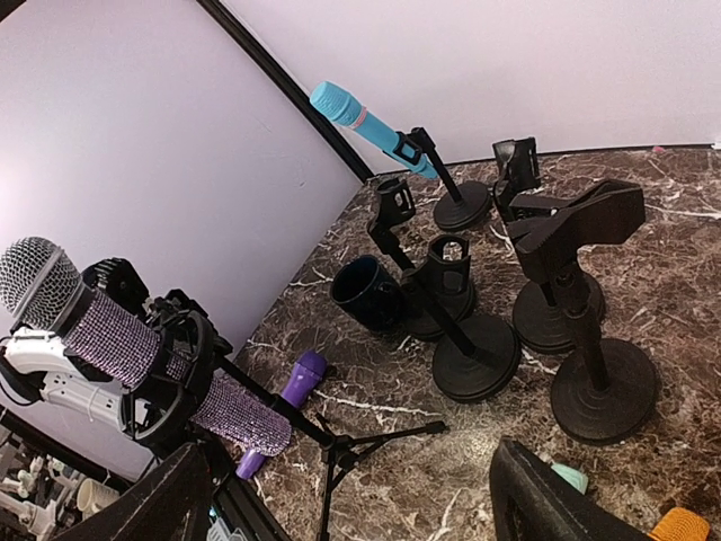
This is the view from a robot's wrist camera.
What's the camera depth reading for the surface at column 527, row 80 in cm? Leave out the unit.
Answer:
51.9
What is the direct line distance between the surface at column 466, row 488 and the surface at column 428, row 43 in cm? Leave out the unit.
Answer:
65.4
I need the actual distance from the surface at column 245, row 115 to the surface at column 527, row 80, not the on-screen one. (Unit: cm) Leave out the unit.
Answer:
62.2
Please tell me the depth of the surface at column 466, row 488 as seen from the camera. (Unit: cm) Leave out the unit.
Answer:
33.5
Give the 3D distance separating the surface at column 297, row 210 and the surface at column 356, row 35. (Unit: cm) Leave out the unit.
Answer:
44.3
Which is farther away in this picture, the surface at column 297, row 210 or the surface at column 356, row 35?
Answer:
surface at column 297, row 210
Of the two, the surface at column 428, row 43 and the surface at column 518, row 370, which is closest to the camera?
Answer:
surface at column 518, row 370
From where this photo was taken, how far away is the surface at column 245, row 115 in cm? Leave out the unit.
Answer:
83.8
